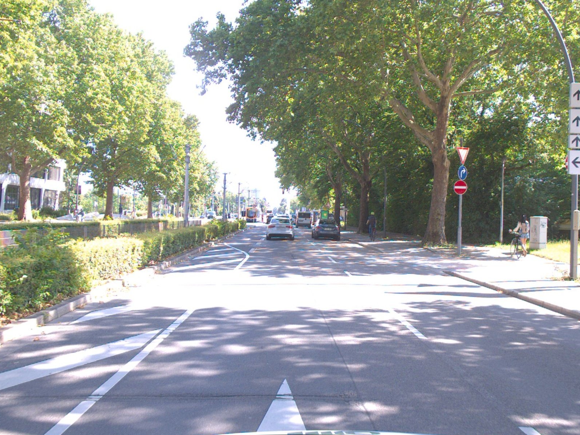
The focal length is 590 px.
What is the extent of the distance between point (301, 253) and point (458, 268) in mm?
7953

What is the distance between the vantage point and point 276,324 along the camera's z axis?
27.4 feet

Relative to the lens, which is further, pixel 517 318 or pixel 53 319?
pixel 517 318

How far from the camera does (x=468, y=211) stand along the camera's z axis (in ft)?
115

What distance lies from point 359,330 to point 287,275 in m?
7.49

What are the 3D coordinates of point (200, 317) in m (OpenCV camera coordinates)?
(-1.36, 1.44, 8.91)

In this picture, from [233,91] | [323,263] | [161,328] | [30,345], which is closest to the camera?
[30,345]

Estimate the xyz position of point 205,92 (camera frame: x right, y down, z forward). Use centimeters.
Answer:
(-449, -636, 3129)

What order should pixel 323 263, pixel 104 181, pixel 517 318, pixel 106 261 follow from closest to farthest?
pixel 517 318 → pixel 106 261 → pixel 323 263 → pixel 104 181

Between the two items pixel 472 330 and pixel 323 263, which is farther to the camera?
pixel 323 263

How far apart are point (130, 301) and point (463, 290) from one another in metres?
7.34

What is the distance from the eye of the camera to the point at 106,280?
12817 mm

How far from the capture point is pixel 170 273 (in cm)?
1617

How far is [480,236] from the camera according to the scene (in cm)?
3525

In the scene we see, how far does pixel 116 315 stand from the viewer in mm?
9192

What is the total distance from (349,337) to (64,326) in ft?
13.2

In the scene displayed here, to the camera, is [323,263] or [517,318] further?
[323,263]

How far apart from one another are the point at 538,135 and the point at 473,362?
82.3ft

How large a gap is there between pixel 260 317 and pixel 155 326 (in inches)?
64.1

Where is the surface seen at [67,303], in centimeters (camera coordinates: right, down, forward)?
(-364, 134, 968)

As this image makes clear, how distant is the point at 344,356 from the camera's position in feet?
21.6

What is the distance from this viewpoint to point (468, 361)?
641 centimetres

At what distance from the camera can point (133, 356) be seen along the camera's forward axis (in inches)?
255
